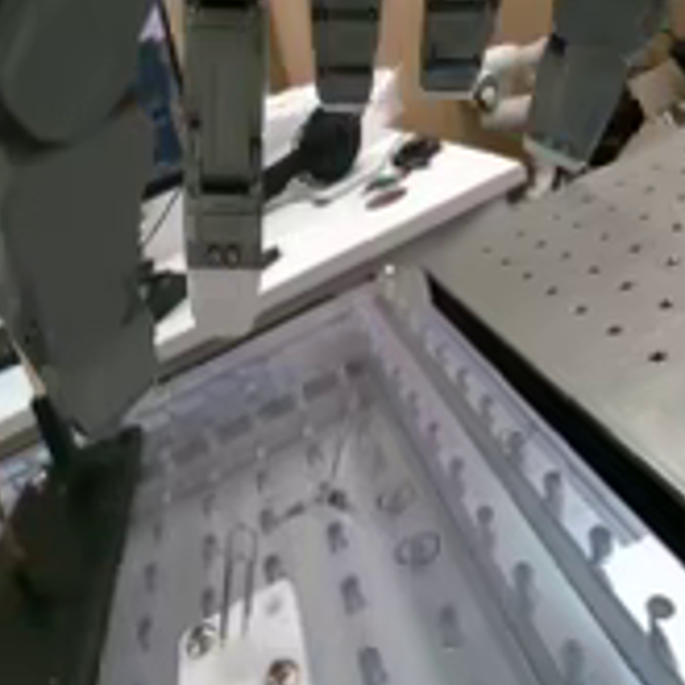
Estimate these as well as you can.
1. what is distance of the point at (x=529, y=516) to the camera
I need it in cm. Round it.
19
